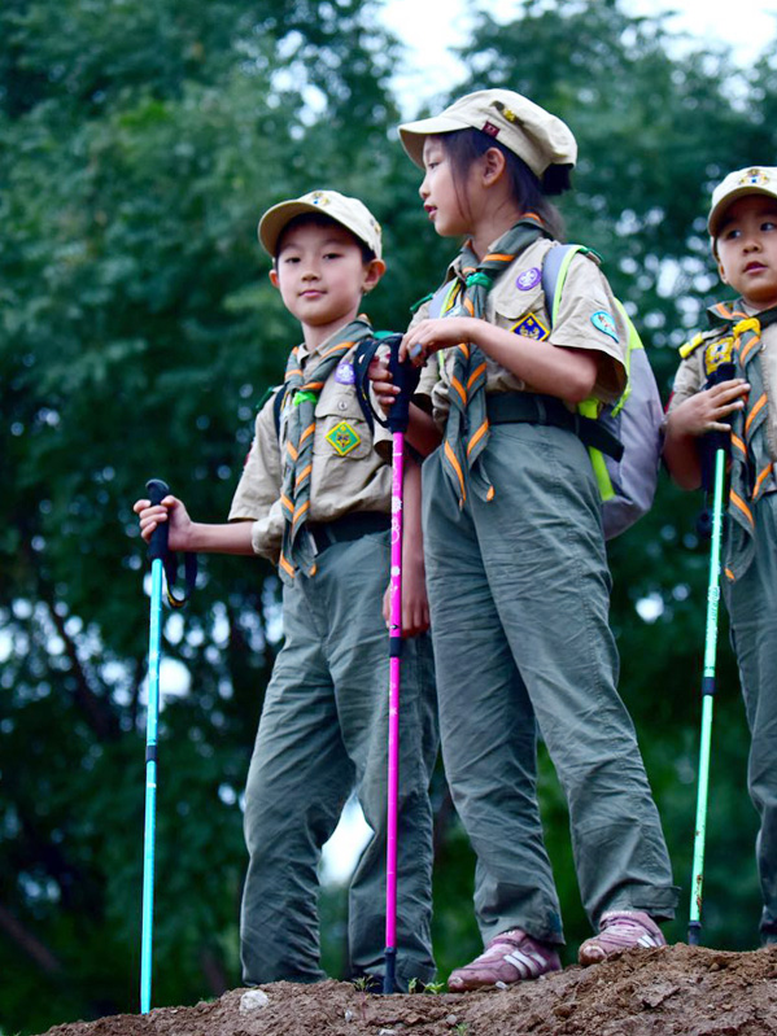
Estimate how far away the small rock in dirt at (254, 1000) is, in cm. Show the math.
Edge pixels: (239, 1001), (269, 1001)
Physical span ≈ 7.6 cm
Apparent span = 269 - 239 = 30 px
Focal length ≈ 3500 px
Depth = focal length × physical span / apparent span = 3500 × 7.6 / 30 = 886.7 cm
